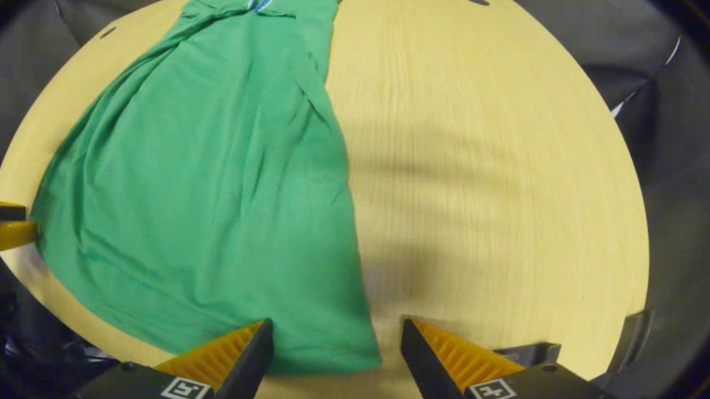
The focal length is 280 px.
Q: Which is the more distant of the spot at pixel column 540, row 156 and the spot at pixel column 182, row 298?
A: the spot at pixel column 540, row 156
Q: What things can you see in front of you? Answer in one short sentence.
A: I can see a green piece of fabric that looks like a garment, a round wood-grain table, black material around it, and black and orange gripper fingers.
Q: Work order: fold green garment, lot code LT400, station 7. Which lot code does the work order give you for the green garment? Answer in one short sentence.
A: The work order gives the lot code LT400.
Q: As seen in the photo, which lies farther from the camera: the shirt located at column 202, row 172 or the spot at pixel column 240, row 55?
A: the spot at pixel column 240, row 55
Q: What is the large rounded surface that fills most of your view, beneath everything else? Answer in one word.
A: Table
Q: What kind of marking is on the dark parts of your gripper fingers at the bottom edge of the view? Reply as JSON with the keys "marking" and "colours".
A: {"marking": "square tag-like symbols", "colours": ["black", "white"]}
Q: How far does the camera sit from the table located at column 496, row 155?
A: about 17.9 centimeters
